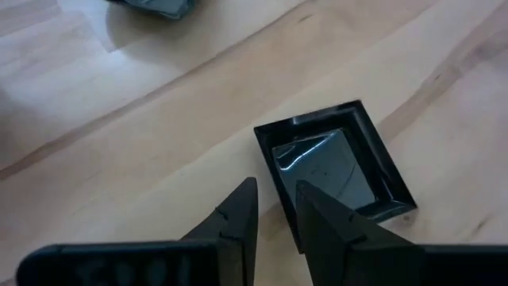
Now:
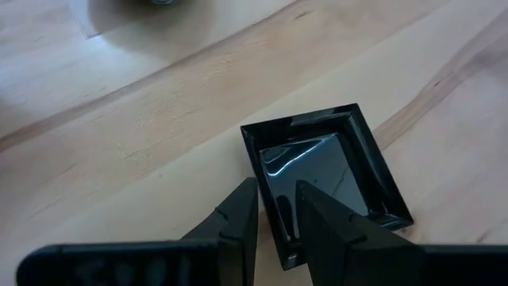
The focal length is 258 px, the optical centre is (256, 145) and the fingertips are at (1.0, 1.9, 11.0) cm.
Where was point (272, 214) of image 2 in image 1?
[287, 205]
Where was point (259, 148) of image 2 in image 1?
[272, 146]
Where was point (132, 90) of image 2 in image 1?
[150, 98]
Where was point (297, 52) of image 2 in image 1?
[300, 54]
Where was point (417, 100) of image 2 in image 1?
[419, 94]
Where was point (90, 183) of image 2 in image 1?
[119, 184]
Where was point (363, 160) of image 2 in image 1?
[368, 153]
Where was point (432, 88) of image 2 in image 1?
[433, 82]
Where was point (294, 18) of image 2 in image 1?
[297, 22]
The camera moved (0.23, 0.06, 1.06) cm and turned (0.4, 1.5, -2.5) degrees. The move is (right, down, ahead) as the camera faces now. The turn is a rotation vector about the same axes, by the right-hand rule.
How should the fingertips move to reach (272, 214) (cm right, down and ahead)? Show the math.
In image 1: (287, 205)
Lens distortion: small
Without the rotation = (287, 205) rotated by (-0.4, -1.5, 2.5) degrees = (278, 208)
Disparity in x = 278 - 272 = 6 px, too small to triangulate
Depth ≈ 10.4 cm
Right of the camera = (x - centre x) * depth / focal length = (272 - 256) * 10.4 / 258 = 0.6 cm
Down from the camera = (y - centre y) * depth / focal length = (214 - 145) * 10.4 / 258 = 2.8 cm
Offset = (right, down, depth) - fingertips = (0.6, 2.8, 10.4) - (1.0, 1.9, 11.0) = (-0.4, 0.9, -0.6) cm
Between the fingers? yes
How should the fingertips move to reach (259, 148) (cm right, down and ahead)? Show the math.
In image 1: (272, 146)
Lens distortion: small
Without the rotation = (272, 146) rotated by (-0.4, -1.5, 2.5) degrees = (265, 148)
Disparity in x = 265 - 259 = 6 px, too small to triangulate
Depth ≈ 12.3 cm
Right of the camera = (x - centre x) * depth / focal length = (259 - 256) * 12.3 / 258 = 0.1 cm
Down from the camera = (y - centre y) * depth / focal length = (148 - 145) * 12.3 / 258 = 0.1 cm
Offset = (right, down, depth) - fingertips = (0.1, 0.1, 12.3) - (1.0, 1.9, 11.0) = (-0.9, -1.8, 1.3) cm
Between the fingers? no
